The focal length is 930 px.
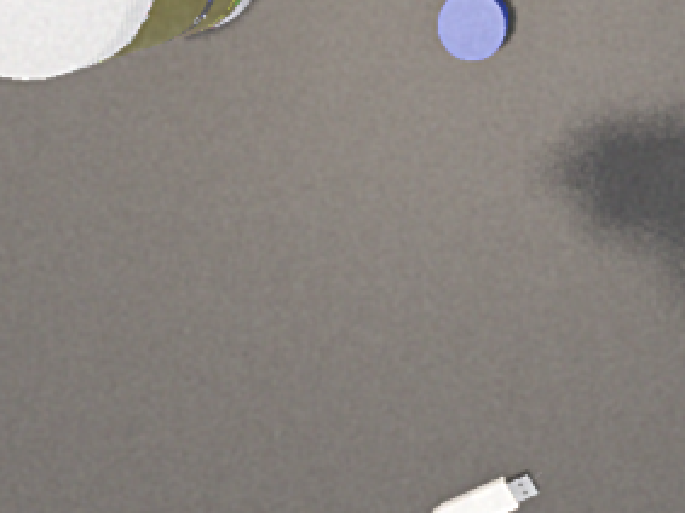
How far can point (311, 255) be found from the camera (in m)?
0.439

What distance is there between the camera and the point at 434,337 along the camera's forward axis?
0.441 meters

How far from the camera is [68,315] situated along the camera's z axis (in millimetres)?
475

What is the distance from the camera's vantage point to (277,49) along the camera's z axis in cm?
41.0

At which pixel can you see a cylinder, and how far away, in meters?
(473, 22), 0.357 meters

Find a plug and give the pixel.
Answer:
[482,504]

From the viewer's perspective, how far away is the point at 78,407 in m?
0.492
